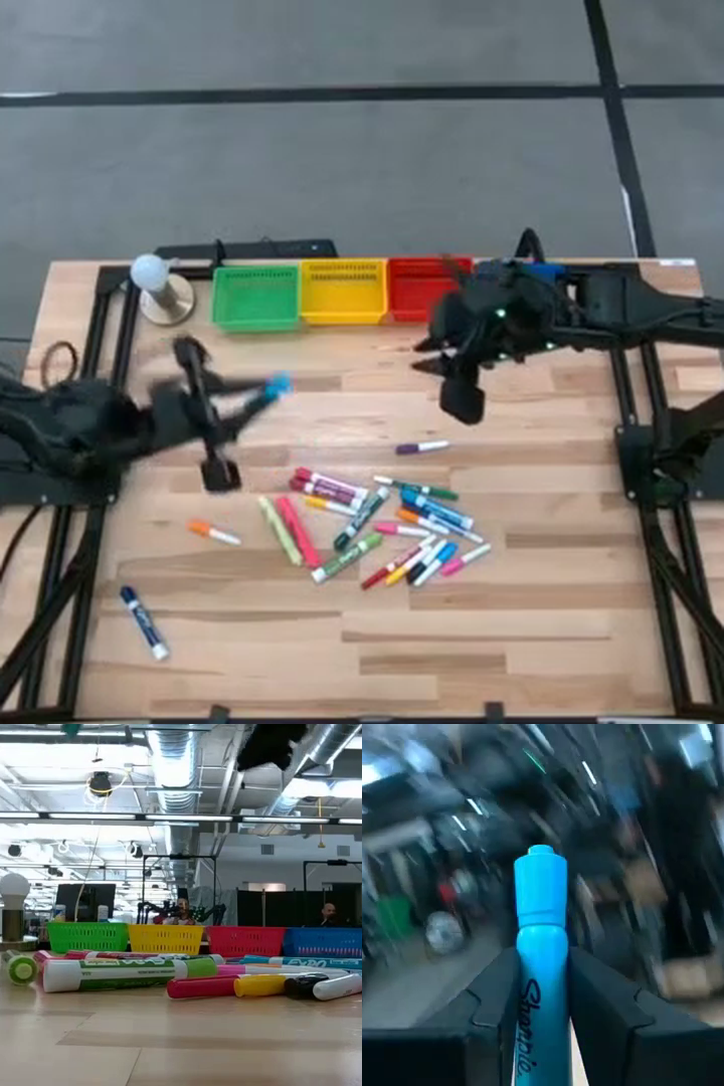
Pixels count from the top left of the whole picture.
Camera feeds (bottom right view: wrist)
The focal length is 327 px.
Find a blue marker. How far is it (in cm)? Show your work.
Pixel: (537, 955)
Opposite edges: (521, 965), (566, 965)
Apparent size = 566 − 521 = 45 px
True size ≈ 1.3 cm
Distance from the camera = focal length × true size ÷ apparent size = 327 × 1.3 ÷ 45 = 9.4 cm
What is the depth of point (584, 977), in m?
0.08
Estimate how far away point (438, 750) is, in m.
4.10
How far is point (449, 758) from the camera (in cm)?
409.3
